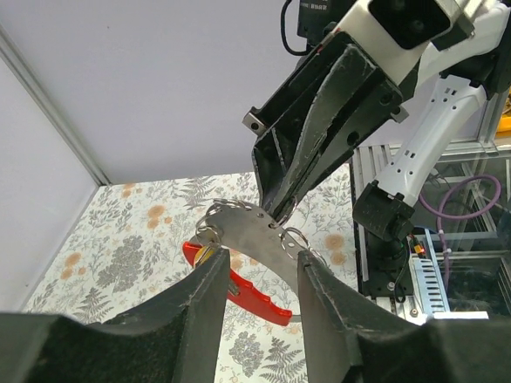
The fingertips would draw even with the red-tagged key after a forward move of 2.5 cm.
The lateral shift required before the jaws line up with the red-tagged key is 0.5 cm left.
